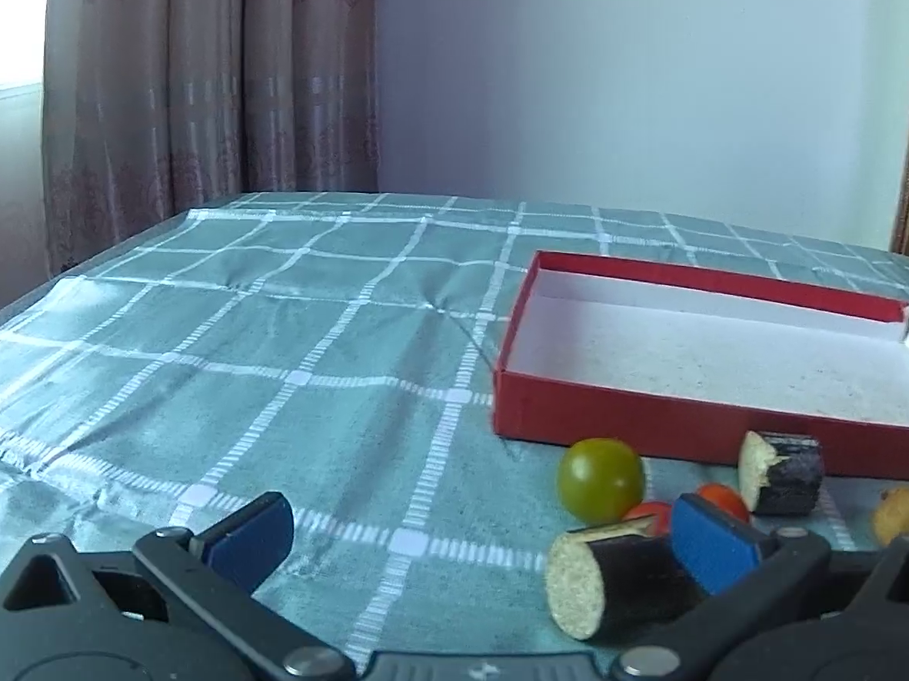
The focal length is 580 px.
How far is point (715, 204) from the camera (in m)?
1.126
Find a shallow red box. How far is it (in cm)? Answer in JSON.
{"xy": [730, 430], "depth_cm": 23.3}
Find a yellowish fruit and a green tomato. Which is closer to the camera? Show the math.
Yellowish fruit: at (900, 516), depth ≈ 18.3 cm
Green tomato: at (601, 477), depth ≈ 20.5 cm
Depths: 18.3 < 20.5
Answer: yellowish fruit
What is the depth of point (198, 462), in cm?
22.9
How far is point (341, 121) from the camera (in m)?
1.253
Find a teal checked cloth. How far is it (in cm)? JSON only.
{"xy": [231, 364], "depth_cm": 31.0}
